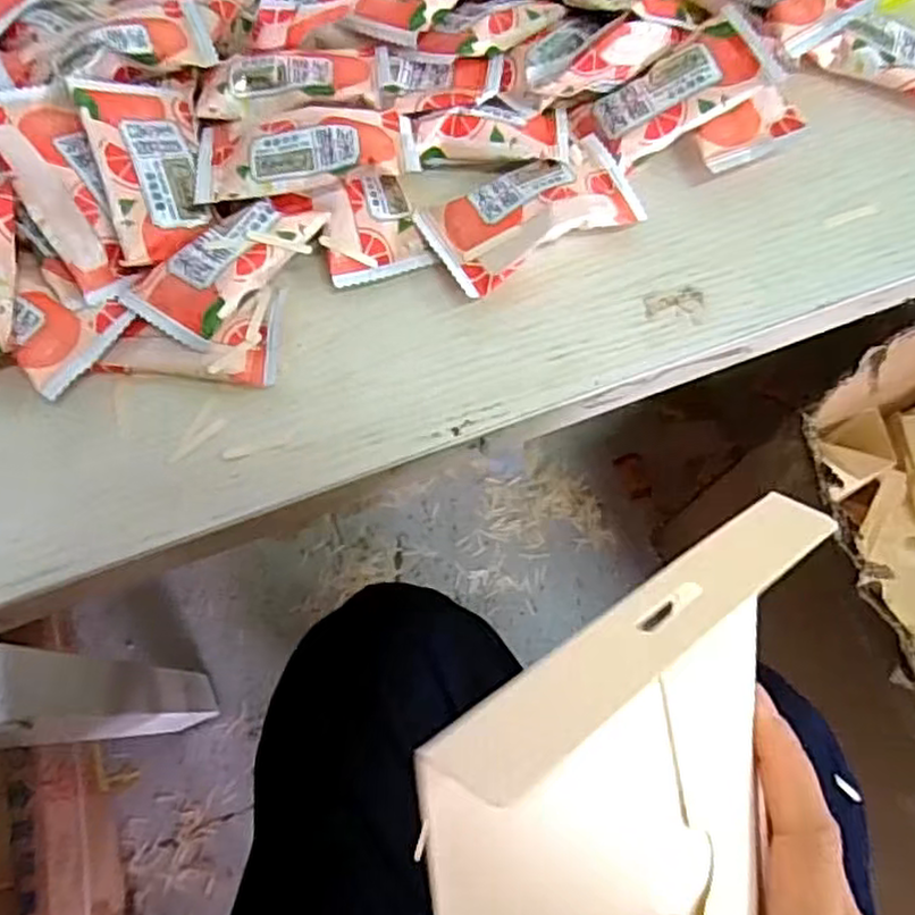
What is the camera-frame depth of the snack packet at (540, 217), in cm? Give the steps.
Edge pixels: (438, 260), (623, 171)
Physical size across the line of sight: about 7.2 cm
Size in the image = sqrt((623 - 438)^2 + (260 - 171)^2) = 205 px
Focal length: about 780 px
Distance from the camera = focal length * physical size / size in the image = 780 * 7.2 / 205 = 27.4 cm
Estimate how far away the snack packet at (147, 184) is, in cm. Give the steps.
Edge pixels: (95, 79), (153, 266)
Physical size across the line of sight: about 6.6 cm
Size in the image = sqrt((153 - 95)^2 + (266 - 79)^2) = 196 px
Distance from the camera = focal length * physical size / size in the image = 780 * 6.6 / 196 = 26.3 cm
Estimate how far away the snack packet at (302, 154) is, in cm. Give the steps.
Edge pixels: (196, 171), (409, 132)
Physical size across the line of sight: about 7.4 cm
Size in the image = sqrt((409 - 196)^2 + (171 - 132)^2) = 217 px
Distance from the camera = focal length * physical size / size in the image = 780 * 7.4 / 217 = 26.6 cm
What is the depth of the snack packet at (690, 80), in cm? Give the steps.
Edge pixels: (576, 138), (748, 20)
Physical size across the line of sight: about 7.6 cm
Size in the image = sqrt((748 - 576)^2 + (138 - 20)^2) = 209 px
Distance from the camera = focal length * physical size / size in the image = 780 * 7.6 / 209 = 28.4 cm
